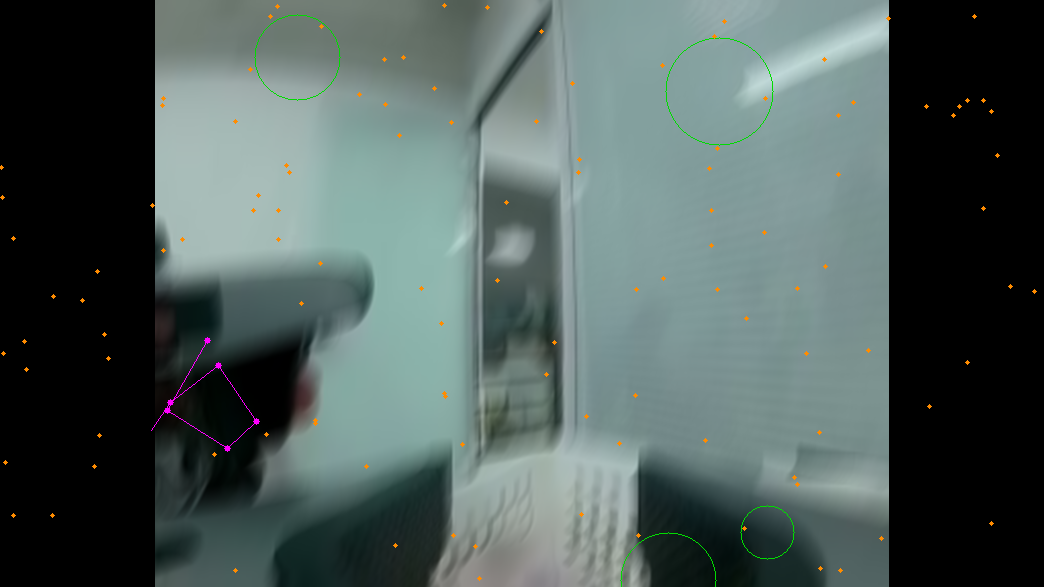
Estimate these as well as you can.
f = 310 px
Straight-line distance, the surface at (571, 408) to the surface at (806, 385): sixty centimetres.
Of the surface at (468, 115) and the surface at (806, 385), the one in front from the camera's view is the surface at (806, 385).
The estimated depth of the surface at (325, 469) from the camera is one hundred twenty-nine centimetres.
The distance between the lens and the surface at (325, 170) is one hundred forty-four centimetres.
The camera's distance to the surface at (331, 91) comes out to one hundred forty-seven centimetres.
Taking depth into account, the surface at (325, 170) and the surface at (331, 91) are fifty-three centimetres apart.
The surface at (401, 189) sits one hundred sixty-three centimetres from the camera.
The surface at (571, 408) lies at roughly eighty-four centimetres from the camera.
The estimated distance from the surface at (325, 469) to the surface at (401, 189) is one hundred fifty-four centimetres.
